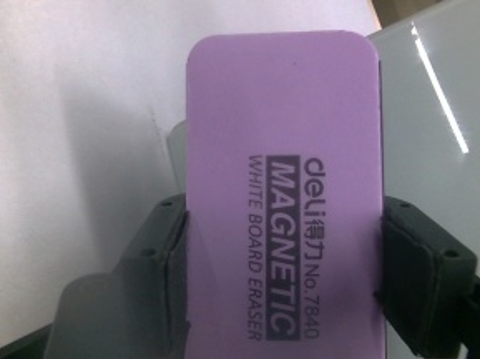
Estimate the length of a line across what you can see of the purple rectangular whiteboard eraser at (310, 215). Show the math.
True span ≈ 4.1 cm
Endpoints: (190, 215), (379, 215)
Span in pixels = 379 - 190 = 189 px
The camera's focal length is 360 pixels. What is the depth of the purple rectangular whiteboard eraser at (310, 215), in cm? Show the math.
Distance = focal length · true span / span in pixels = 360 · 4.1 / 189 = 7.8 cm
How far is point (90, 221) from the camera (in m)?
0.114
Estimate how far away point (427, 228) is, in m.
0.074
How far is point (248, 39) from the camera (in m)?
0.081
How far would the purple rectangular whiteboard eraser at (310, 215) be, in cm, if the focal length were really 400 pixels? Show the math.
Distance = focal length · true span / span in pixels = 400 · 4.1 / 189 = 8.7 cm
